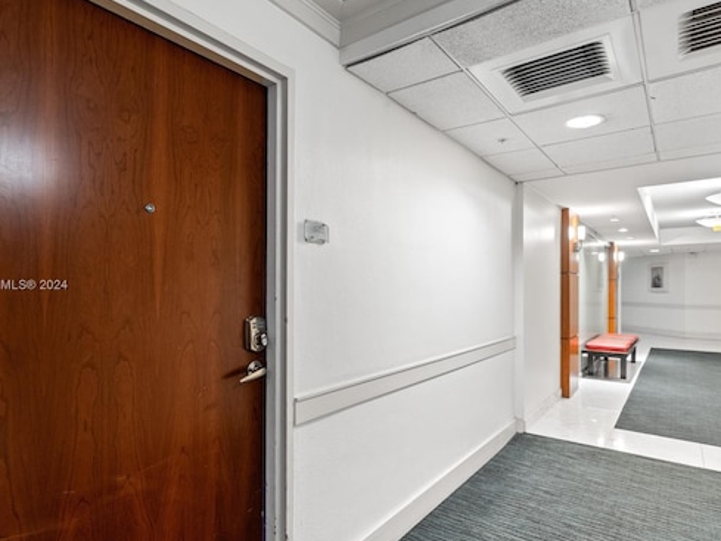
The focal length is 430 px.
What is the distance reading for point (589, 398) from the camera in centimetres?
591

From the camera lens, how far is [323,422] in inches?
80.0

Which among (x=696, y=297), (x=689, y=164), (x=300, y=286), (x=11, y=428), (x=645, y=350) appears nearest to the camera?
(x=11, y=428)

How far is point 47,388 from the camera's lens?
47.9 inches

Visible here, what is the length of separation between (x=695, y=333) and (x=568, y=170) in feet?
41.3

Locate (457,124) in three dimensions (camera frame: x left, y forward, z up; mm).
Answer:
(-654, 2984, 980)

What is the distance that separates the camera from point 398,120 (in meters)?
2.65

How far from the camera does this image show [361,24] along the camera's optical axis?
2.09 meters

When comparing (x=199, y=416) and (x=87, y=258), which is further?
(x=199, y=416)

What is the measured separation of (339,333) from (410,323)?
70cm

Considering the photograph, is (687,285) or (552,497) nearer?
(552,497)

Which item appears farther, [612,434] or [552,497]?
[612,434]

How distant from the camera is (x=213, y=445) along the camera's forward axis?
165cm

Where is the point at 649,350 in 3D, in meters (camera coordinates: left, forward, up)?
(-7.22, 10.96, -2.01)

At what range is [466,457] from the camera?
3357 millimetres

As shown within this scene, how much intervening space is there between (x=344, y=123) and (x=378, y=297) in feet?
3.05

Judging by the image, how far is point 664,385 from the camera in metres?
6.84

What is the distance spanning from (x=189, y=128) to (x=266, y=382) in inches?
41.6

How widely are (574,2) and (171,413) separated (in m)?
2.16

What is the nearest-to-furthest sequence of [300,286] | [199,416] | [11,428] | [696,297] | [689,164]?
[11,428] → [199,416] → [300,286] → [689,164] → [696,297]

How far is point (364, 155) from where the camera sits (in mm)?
2346

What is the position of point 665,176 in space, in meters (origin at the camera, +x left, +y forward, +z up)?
(-2.90, 4.23, 0.89)

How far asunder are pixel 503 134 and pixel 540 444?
2889 millimetres
